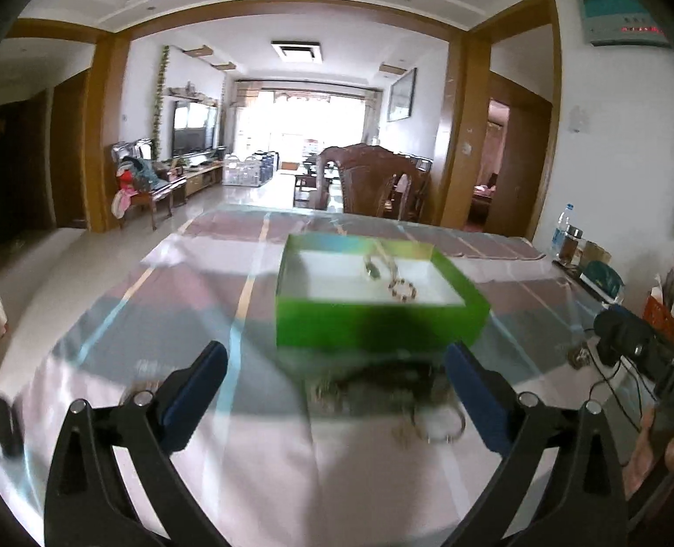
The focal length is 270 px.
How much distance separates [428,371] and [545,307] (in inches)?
15.86

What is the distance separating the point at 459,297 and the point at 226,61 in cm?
544.3

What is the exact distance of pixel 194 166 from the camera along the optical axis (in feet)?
12.419

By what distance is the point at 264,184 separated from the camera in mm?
4808

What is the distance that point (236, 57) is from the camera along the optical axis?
11.047 feet

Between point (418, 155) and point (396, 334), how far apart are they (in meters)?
3.337

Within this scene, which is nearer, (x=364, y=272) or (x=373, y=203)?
(x=364, y=272)

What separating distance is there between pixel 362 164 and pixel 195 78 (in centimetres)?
433.3

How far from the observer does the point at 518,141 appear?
2.503 m

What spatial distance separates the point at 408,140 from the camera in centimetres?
341.9

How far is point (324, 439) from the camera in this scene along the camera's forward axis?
8.27 inches

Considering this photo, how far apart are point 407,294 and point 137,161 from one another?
3.169m

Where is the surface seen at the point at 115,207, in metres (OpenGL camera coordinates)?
(-2.437, 0.707, -2.149)

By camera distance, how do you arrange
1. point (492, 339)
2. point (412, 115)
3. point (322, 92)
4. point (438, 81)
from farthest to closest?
point (322, 92)
point (412, 115)
point (438, 81)
point (492, 339)

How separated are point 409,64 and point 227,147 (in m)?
4.128

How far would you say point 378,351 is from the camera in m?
0.321

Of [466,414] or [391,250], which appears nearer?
[466,414]

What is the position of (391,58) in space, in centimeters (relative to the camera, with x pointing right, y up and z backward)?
(84.4, 325.5, -305.2)

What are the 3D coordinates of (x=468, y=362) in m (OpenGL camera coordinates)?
(0.050, -0.034, -0.090)

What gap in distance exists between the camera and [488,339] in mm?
362

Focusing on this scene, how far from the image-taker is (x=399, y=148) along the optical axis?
383.0cm

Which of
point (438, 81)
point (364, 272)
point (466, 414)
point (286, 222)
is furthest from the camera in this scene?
point (438, 81)
